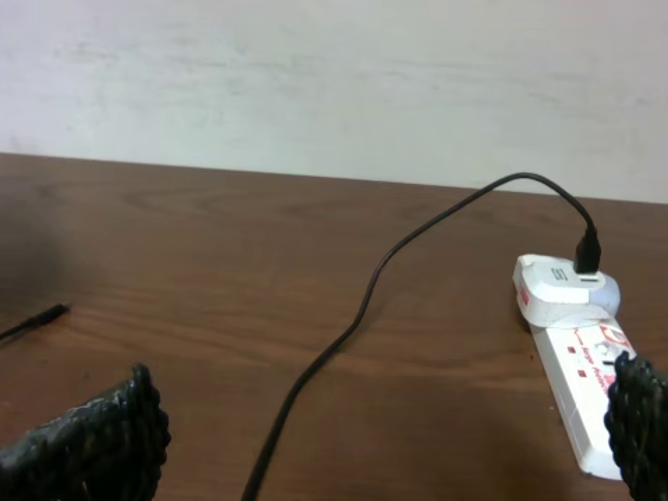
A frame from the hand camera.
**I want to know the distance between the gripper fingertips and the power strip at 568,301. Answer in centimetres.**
26.8 centimeters

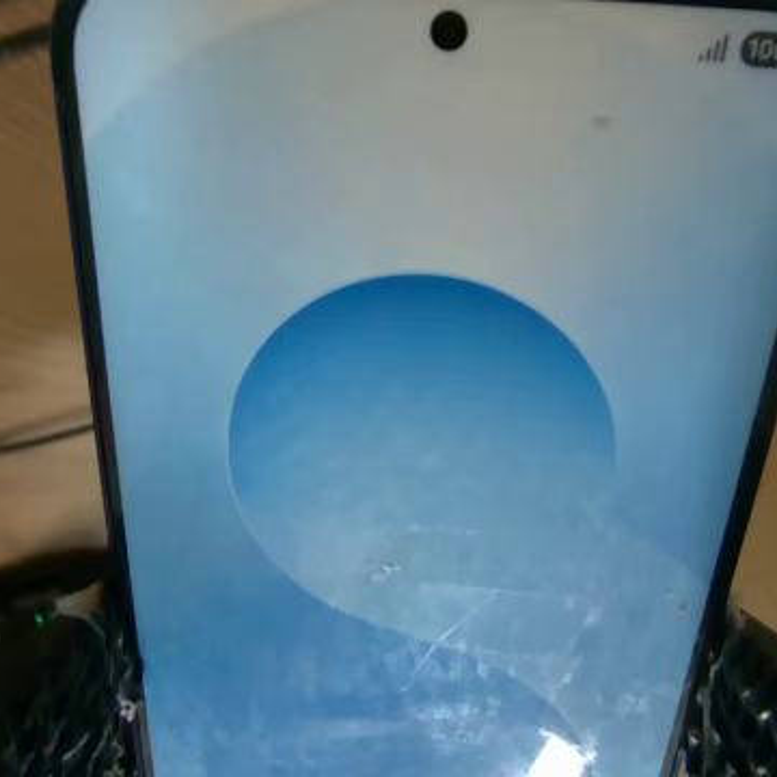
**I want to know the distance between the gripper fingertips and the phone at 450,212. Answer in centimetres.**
5.7 centimeters

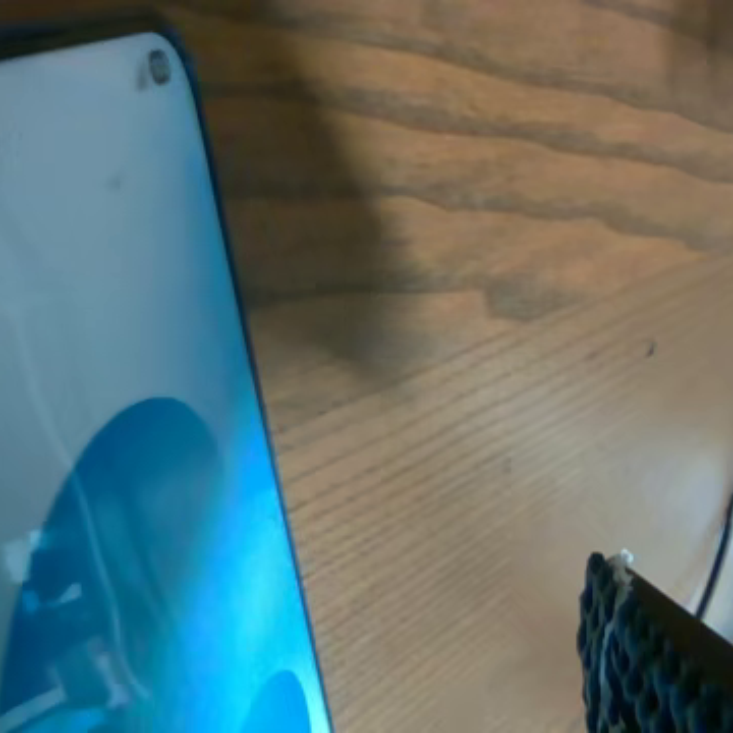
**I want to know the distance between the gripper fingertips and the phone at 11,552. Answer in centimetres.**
4.8 centimeters

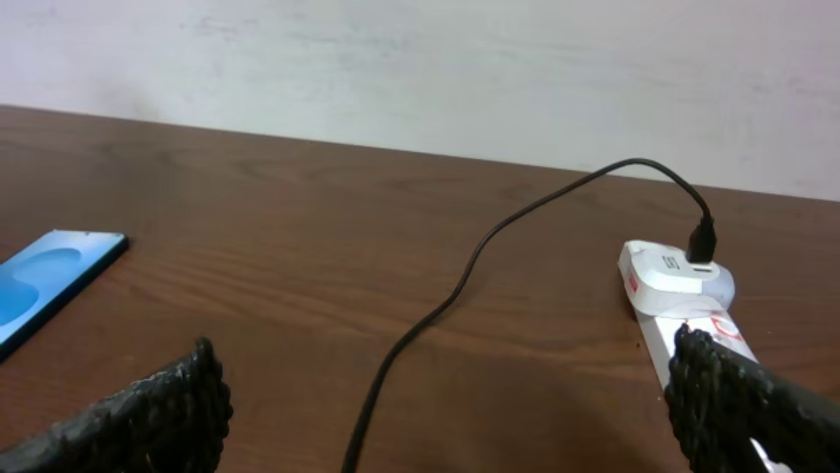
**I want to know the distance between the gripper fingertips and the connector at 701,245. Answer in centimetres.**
29.6 centimeters

